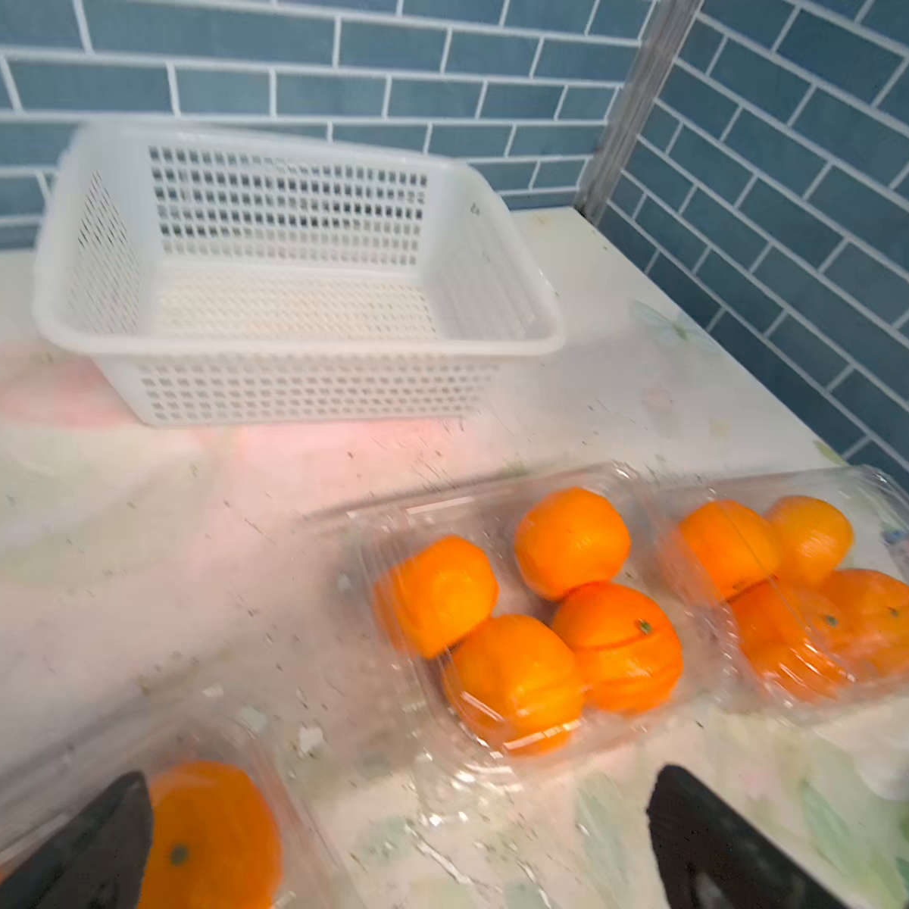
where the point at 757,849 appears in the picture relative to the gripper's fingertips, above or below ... below
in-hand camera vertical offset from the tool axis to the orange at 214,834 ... down 12.1 cm
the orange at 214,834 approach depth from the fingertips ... 6.1 cm
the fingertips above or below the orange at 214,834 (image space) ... above
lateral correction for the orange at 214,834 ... left
